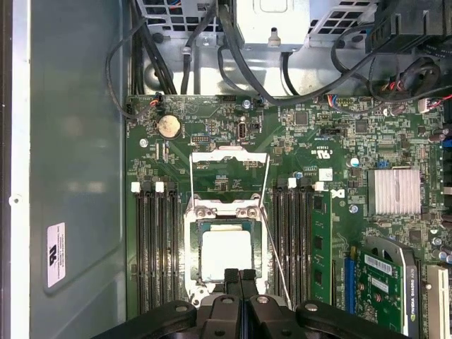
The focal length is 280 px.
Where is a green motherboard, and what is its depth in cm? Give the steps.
Position in the image: (305, 158)
Edge pixels: (126, 206), (440, 218)
Apparent span = √((440 − 126)² + (218 − 206)²) = 314 px
Physical span ≈ 29.8 cm
Depth = focal length × physical span / apparent span = 280 × 29.8 / 314 = 26.6 cm
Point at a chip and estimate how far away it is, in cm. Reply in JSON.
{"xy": [300, 116], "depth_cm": 26.3}
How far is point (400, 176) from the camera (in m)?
0.257
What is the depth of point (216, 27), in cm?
25.9
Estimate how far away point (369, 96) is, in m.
0.267
